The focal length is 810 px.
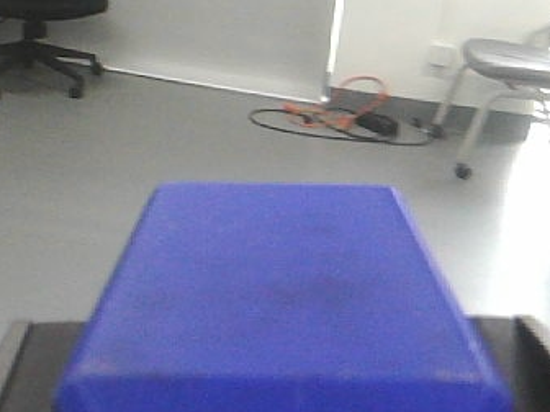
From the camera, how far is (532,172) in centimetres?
300.2

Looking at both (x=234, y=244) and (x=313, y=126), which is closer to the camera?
(x=234, y=244)

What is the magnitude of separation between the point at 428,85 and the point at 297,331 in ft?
10.966

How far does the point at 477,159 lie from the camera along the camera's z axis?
3067 mm

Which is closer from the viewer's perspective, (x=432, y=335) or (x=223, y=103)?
(x=432, y=335)

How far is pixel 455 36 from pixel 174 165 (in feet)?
4.275

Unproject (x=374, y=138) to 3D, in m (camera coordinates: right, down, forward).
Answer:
(0.390, -0.268, 3.172)

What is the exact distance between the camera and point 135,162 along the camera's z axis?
8.933 ft

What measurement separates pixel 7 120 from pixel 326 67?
1.302 meters

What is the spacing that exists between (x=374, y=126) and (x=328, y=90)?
301mm

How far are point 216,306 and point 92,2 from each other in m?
3.213

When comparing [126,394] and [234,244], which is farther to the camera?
[234,244]

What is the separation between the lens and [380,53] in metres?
3.312

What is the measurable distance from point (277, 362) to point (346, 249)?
2.4 cm

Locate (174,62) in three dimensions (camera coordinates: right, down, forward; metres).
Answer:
(-0.440, -0.628, 3.514)

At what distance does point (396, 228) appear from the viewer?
10.2cm

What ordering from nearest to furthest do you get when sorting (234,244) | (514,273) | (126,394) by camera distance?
(126,394) < (234,244) < (514,273)

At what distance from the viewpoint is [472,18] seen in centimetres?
320.0

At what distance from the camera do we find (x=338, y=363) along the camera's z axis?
7.6cm

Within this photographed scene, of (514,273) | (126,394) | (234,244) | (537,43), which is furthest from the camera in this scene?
(537,43)

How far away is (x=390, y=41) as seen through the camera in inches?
129.50

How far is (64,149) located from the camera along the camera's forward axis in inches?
108.69

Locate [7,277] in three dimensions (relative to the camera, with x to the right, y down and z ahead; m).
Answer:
(-0.654, 0.173, 2.007)
